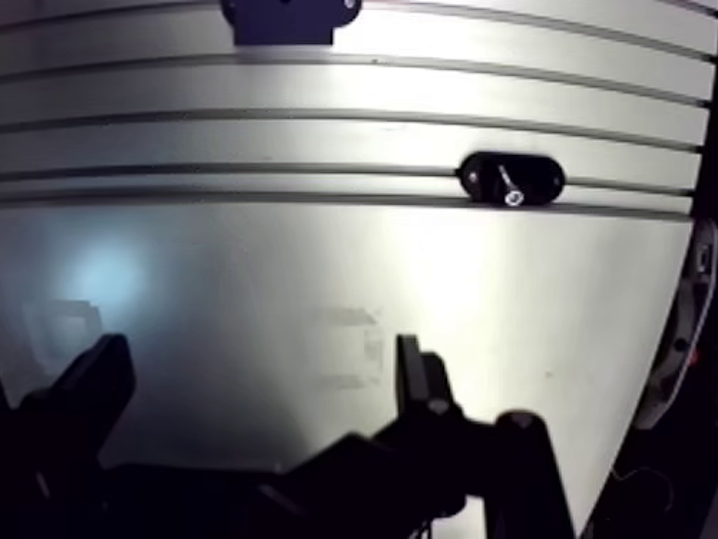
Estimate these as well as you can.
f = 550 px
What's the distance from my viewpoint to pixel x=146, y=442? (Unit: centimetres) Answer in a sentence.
Relative to the camera, pixel x=146, y=442 sits at a depth of 59.9 cm.

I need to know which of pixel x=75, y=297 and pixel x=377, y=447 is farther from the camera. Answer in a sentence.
Of pixel x=75, y=297 and pixel x=377, y=447, the one sitting further away is pixel x=75, y=297.

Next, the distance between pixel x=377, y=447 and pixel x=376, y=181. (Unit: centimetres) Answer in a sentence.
The distance separating pixel x=377, y=447 and pixel x=376, y=181 is roughly 41.3 cm.

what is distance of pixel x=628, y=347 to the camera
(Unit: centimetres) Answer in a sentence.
From the lens, pixel x=628, y=347 is about 57.7 cm away.

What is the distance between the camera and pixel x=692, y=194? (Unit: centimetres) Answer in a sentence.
Seen from the camera, pixel x=692, y=194 lies at a depth of 52.3 cm.

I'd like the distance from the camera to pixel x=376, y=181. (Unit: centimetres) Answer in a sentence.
Judging by eye, pixel x=376, y=181 is 50.0 cm from the camera.

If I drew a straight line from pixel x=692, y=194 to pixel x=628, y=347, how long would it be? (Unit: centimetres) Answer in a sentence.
The vector from pixel x=692, y=194 to pixel x=628, y=347 has a length of 19.1 cm.

